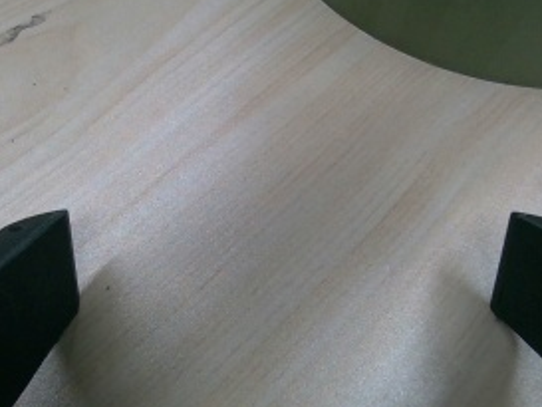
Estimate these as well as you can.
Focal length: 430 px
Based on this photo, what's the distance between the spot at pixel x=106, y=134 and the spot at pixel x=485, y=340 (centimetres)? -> 10.6
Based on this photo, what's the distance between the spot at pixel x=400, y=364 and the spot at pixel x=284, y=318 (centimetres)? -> 2.6
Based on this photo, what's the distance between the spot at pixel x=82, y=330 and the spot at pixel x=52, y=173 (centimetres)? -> 4.2
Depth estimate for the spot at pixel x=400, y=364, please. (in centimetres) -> 9.4
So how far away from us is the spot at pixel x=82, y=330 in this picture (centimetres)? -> 9.3
